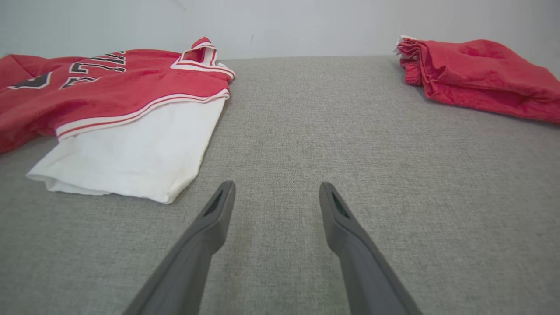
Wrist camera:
Which is closer to the camera if you compare the spot at (72,288) and the spot at (441,140)?
Answer: the spot at (72,288)
Order the spot at (270,293) and the spot at (392,195) by distance to the camera: which is closest?
Answer: the spot at (270,293)
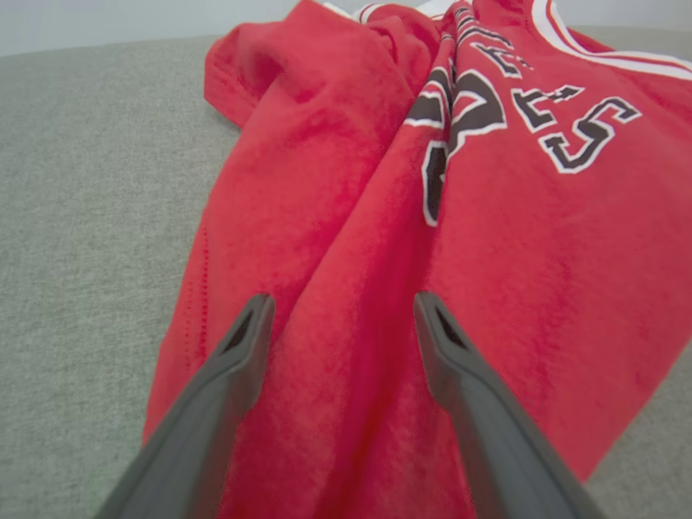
Which is closer to the camera if you compare the spot at (264,42) and the spot at (16,366)?
Answer: the spot at (16,366)
Order the spot at (221,48) and the spot at (192,233) by distance to the camera: which is closest?
Answer: the spot at (192,233)
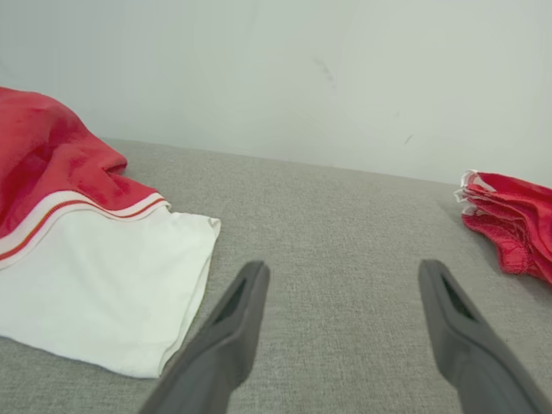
Which is closer to the camera if you compare the spot at (513,164) and the spot at (381,407)?
Answer: the spot at (381,407)
Order the spot at (282,406) and the spot at (509,230) by distance to the camera: which is closest?
Answer: the spot at (282,406)
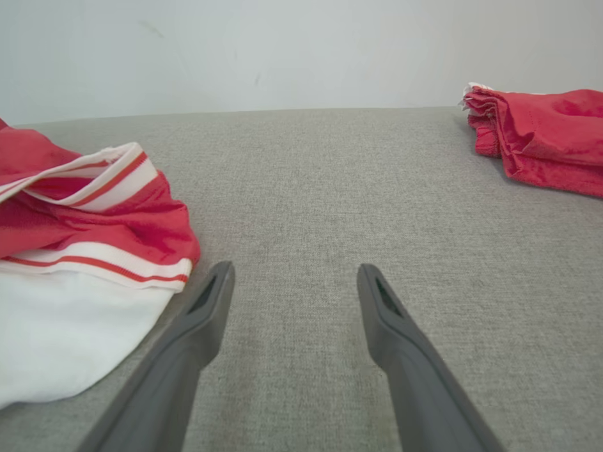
Which is closer to the camera if you compare the spot at (382,427) and the spot at (7,171)?
Answer: the spot at (382,427)
Order the spot at (40,413) and the spot at (52,195) by distance to the camera: which is closest?
Answer: the spot at (40,413)
